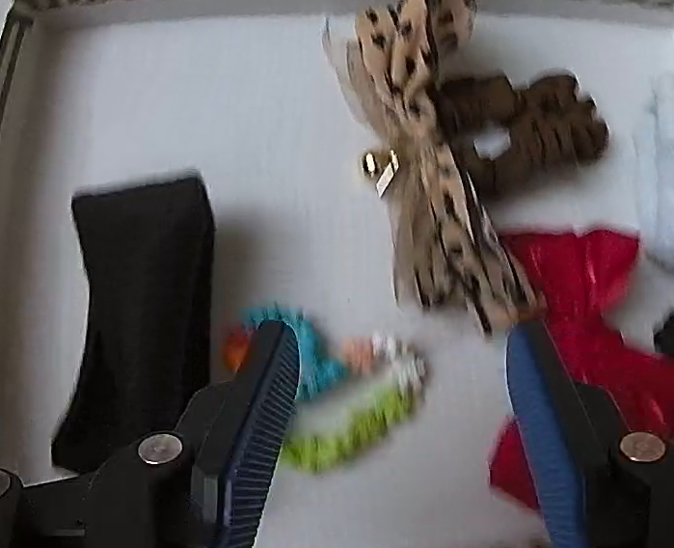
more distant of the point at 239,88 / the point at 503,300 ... The point at 239,88.
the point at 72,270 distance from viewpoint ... 20.9 centimetres.
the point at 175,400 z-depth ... 17.0 centimetres.
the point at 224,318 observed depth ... 20.7 centimetres.
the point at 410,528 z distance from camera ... 19.0 centimetres.
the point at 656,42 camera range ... 25.5 centimetres.
